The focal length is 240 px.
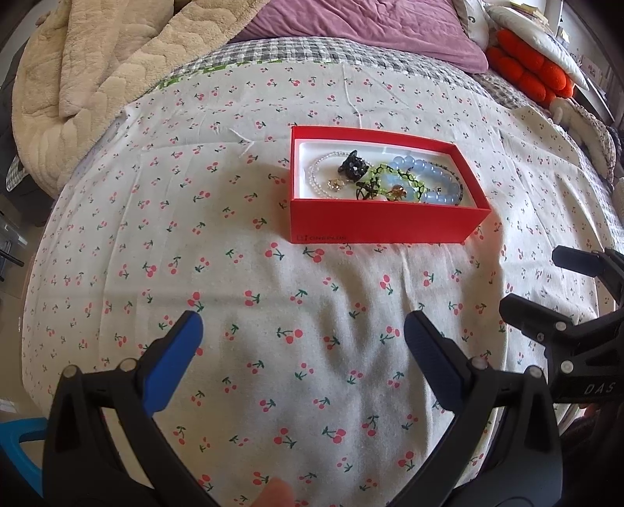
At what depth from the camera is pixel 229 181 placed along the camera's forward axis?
228mm

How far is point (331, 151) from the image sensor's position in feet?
0.69

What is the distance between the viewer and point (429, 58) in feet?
1.38

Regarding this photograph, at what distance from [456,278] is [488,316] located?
0.05m

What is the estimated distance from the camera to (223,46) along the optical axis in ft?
1.27

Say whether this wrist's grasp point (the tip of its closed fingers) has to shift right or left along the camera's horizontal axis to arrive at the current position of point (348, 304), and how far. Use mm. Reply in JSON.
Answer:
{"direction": "right", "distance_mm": 36}

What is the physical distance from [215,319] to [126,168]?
257mm

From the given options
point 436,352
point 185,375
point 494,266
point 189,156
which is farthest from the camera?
point 189,156

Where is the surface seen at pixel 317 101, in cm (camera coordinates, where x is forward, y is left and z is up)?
(31.0, -2.3, 21.4)

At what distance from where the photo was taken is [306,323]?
171 mm

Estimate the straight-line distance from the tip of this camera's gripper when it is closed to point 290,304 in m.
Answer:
0.05

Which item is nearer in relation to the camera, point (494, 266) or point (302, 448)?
point (302, 448)

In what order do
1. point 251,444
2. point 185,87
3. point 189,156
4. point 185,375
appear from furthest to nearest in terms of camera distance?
point 185,87 → point 189,156 → point 185,375 → point 251,444

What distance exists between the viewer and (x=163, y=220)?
214 millimetres

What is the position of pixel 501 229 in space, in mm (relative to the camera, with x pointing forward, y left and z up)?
(193, -217, 18)

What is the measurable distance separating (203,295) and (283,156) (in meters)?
0.17

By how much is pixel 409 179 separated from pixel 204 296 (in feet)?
0.63

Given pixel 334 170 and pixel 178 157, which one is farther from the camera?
pixel 178 157

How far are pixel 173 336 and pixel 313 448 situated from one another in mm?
130

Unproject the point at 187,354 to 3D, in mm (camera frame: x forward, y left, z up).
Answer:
(85, 48, -45)

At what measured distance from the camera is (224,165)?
9.51 inches

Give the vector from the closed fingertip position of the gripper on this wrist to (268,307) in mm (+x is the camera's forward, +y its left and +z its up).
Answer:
(44, 25, -11)

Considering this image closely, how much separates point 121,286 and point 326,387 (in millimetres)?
205

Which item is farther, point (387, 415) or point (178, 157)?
point (178, 157)

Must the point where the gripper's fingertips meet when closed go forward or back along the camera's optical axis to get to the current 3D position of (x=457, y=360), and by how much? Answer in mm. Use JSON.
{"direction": "back", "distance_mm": 67}

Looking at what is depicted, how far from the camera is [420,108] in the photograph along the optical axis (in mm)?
324

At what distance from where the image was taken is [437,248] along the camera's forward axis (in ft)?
0.67
